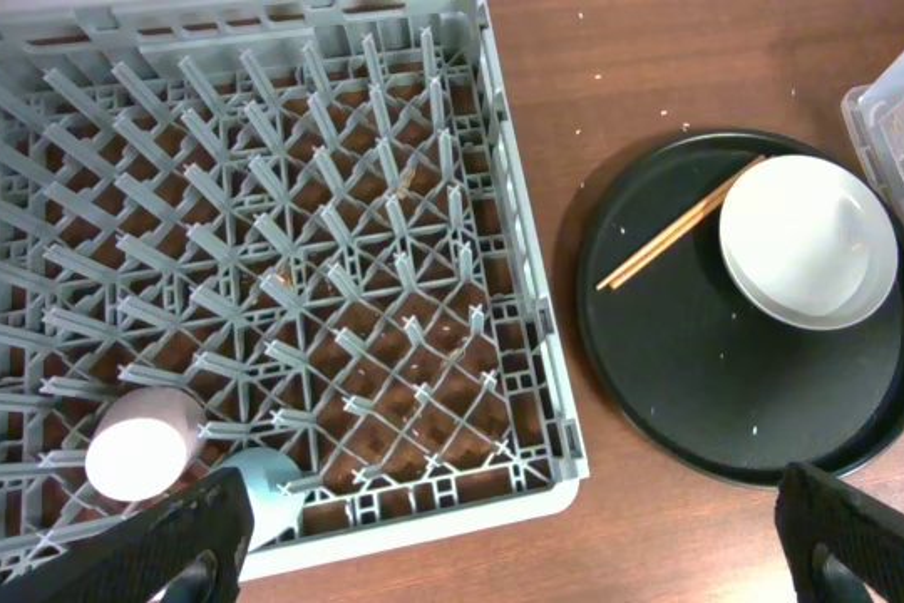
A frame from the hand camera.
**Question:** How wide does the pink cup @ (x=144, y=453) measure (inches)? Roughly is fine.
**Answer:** 3in

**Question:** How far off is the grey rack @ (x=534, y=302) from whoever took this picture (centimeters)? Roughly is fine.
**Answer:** 45cm

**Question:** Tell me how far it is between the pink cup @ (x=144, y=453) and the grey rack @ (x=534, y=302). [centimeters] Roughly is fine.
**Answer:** 30cm

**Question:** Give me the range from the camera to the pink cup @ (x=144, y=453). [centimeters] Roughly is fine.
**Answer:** 37cm

